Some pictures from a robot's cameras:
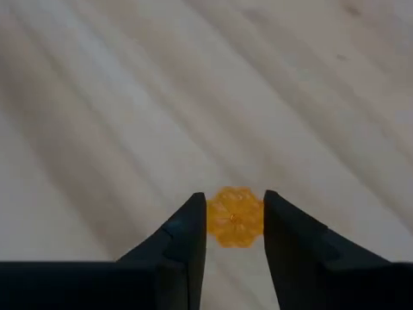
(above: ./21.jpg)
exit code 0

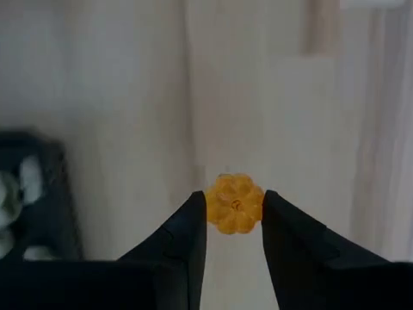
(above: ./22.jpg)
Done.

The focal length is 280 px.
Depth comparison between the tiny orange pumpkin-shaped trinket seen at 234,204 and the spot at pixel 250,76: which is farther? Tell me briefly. Looks like the spot at pixel 250,76.
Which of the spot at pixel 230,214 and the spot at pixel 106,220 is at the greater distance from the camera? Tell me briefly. The spot at pixel 106,220, by depth.
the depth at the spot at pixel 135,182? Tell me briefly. 0.190 m or so.
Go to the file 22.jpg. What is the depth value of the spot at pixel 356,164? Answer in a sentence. The depth is 0.198 m.
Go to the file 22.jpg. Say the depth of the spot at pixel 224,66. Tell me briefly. Roughly 0.176 m.
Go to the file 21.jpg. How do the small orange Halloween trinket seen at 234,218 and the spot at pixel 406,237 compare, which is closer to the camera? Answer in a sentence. The closer one is the small orange Halloween trinket seen at 234,218.
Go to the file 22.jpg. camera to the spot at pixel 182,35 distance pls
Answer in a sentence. It's roughly 0.169 m from the lens.
